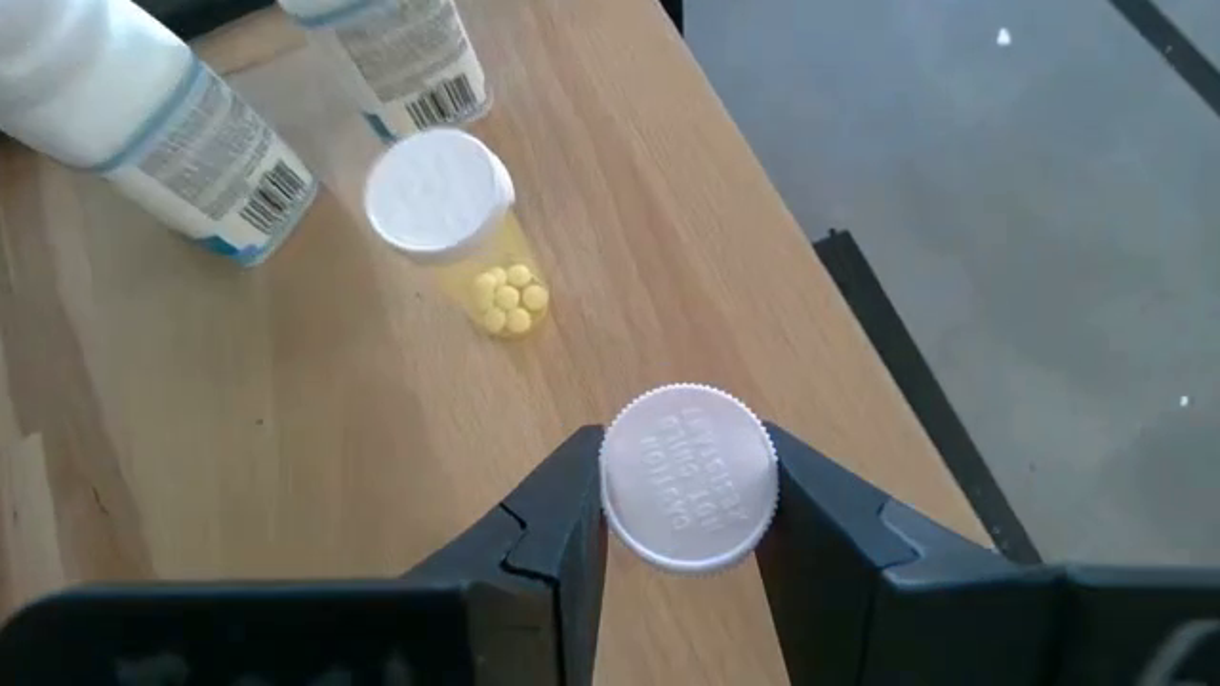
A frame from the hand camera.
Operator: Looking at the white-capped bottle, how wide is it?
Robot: 25mm.
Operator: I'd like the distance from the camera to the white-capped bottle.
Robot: 84mm.
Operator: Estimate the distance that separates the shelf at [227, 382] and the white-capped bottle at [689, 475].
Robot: 147mm.
